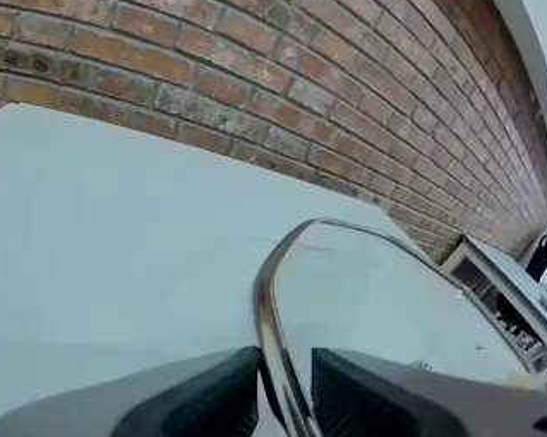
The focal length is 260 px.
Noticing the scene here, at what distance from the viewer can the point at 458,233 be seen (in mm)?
1200

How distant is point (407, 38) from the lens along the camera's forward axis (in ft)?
1.733

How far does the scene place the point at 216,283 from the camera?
0.217 m

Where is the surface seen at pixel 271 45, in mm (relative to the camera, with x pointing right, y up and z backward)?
(-6, 351, -472)

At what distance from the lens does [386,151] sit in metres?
0.723

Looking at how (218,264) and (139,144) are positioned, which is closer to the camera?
(218,264)

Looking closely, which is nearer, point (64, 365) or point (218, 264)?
point (64, 365)

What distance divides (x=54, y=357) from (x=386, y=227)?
611mm

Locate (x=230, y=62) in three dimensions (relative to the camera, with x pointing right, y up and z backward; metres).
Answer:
(-0.086, 0.310, -0.470)

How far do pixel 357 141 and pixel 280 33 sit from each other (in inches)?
13.49

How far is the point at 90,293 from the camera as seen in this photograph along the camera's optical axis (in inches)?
5.97

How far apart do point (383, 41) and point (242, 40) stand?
335 millimetres

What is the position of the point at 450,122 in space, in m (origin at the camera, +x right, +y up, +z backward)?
(0.579, 0.321, -0.728)

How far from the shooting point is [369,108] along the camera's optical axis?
0.622 m

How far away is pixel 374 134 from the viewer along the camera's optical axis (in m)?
0.673

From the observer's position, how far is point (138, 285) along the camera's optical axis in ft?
0.581

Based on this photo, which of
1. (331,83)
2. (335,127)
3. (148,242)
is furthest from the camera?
(335,127)

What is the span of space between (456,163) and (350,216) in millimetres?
674

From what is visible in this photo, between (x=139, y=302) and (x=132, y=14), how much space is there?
496mm

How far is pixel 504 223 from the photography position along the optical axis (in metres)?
1.375

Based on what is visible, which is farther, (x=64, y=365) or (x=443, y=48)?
(x=443, y=48)

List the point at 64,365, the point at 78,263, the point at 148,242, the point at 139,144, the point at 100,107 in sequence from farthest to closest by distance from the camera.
the point at 100,107, the point at 139,144, the point at 148,242, the point at 78,263, the point at 64,365

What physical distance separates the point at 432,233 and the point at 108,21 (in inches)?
52.97
